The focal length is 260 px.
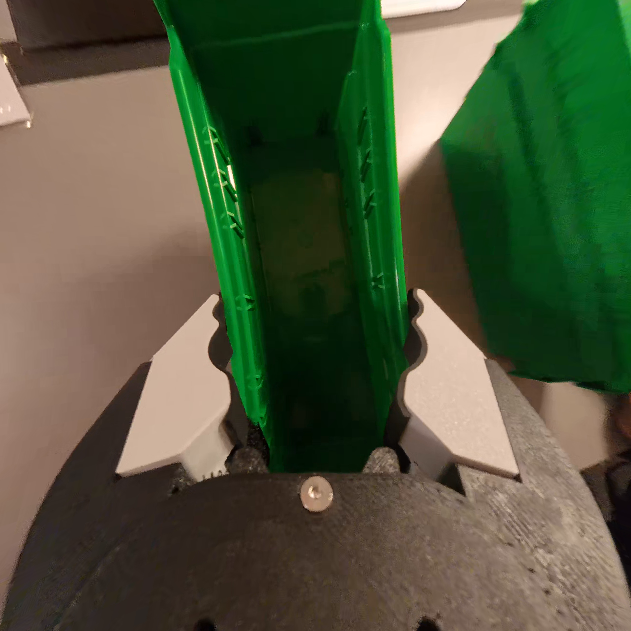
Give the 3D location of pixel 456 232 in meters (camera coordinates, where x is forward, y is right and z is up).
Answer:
(0.314, 0.167, 0.099)

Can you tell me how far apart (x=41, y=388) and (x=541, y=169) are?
47.1 centimetres

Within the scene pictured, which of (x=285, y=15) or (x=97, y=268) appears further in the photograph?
(x=97, y=268)

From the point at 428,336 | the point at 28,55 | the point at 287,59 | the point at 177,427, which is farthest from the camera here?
the point at 28,55

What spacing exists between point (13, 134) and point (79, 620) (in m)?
0.402

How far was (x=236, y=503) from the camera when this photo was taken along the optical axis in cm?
4.9

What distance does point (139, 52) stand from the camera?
0.901 feet

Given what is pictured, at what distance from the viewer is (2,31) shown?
0.258 metres

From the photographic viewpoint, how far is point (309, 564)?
4.2 cm

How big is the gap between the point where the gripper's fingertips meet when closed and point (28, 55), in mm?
386

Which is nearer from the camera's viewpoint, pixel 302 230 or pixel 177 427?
pixel 177 427

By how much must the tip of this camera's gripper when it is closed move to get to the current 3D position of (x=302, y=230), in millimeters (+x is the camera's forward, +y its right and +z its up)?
(68, -11, 54)

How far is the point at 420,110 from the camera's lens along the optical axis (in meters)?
0.315

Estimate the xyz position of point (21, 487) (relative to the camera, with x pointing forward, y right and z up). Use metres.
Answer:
(0.242, -0.269, -0.157)

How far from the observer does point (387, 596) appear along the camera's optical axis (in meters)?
0.039

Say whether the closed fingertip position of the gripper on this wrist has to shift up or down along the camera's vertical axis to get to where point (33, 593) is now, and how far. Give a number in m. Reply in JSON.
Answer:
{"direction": "down", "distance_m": 0.060}

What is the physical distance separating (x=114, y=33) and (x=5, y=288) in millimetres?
278

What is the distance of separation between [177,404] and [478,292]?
330 millimetres

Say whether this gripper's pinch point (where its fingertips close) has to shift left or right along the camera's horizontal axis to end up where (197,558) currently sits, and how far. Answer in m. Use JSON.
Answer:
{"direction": "left", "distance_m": 0.019}

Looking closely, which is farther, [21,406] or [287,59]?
[21,406]

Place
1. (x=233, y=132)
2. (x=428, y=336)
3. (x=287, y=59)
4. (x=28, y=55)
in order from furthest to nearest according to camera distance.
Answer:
(x=28, y=55), (x=233, y=132), (x=287, y=59), (x=428, y=336)

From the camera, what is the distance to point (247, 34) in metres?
0.135

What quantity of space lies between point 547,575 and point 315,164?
0.245 meters

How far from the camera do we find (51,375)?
0.250m

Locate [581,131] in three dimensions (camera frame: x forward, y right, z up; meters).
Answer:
(0.176, 0.177, 0.122)

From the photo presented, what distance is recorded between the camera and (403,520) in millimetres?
47

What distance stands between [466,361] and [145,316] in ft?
0.928
